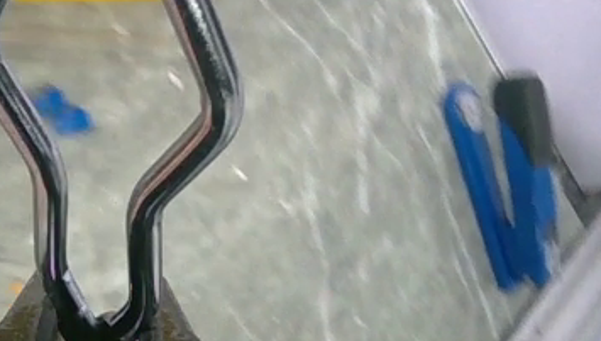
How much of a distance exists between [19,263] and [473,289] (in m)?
0.331

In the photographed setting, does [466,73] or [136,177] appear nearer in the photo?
[136,177]

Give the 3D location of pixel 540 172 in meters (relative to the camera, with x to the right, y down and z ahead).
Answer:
(0.157, 0.002, 0.538)

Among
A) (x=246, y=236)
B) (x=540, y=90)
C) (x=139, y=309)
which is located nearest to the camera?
(x=139, y=309)

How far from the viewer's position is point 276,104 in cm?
46.9

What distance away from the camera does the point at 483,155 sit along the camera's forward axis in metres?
0.560

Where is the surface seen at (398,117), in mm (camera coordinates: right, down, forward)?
(65, -36, 537)

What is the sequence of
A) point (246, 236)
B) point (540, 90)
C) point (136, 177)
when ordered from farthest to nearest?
point (540, 90) → point (246, 236) → point (136, 177)

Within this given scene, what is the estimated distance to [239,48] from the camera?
18.11 inches

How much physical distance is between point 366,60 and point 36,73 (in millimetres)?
242

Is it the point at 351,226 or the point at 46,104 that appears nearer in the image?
the point at 46,104

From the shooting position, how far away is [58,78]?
377 millimetres

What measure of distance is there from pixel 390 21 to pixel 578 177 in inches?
10.14

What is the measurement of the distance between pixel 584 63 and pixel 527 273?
19.2cm

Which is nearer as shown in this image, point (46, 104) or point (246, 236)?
point (46, 104)

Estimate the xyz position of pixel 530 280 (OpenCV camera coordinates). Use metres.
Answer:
(0.158, 0.079, 0.561)

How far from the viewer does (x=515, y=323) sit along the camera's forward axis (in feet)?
1.867

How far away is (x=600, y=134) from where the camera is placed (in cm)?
67.1

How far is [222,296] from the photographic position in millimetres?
415

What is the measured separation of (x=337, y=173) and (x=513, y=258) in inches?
6.13

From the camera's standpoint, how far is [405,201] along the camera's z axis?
0.523 m

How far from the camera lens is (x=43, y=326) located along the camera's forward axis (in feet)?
0.338

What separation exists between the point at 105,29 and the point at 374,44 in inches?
8.17
